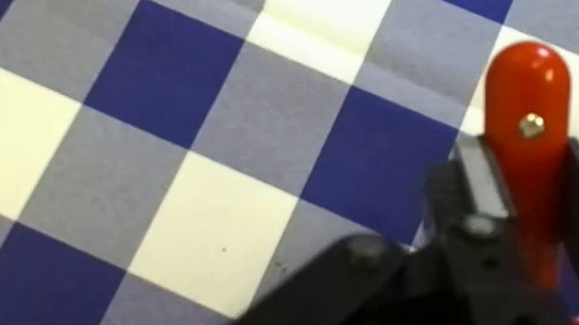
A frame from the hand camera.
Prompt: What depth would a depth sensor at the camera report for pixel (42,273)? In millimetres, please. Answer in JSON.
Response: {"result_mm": 270}

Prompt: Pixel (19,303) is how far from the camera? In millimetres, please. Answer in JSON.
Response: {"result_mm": 269}

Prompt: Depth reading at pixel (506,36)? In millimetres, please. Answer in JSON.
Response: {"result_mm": 276}

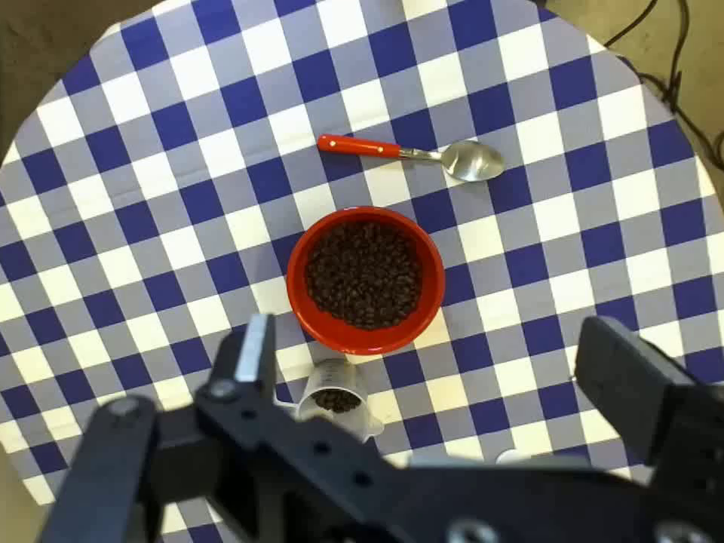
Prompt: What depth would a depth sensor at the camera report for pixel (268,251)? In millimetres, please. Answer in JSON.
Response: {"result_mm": 623}

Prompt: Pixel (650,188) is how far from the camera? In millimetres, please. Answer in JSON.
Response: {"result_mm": 597}

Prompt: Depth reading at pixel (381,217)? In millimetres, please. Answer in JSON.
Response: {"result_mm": 575}

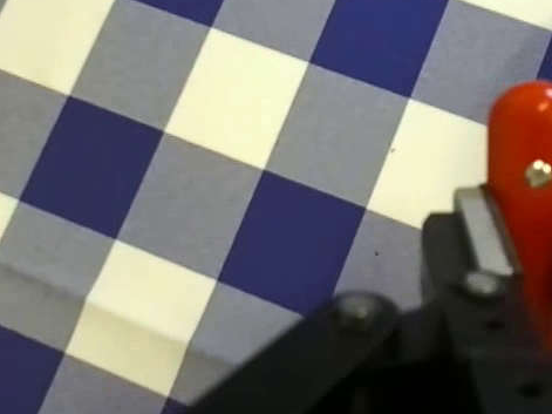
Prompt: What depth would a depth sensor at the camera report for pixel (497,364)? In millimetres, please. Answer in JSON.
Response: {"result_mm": 101}

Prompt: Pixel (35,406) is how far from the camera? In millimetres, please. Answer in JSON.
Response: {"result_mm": 324}

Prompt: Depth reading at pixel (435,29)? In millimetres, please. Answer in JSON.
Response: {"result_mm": 319}

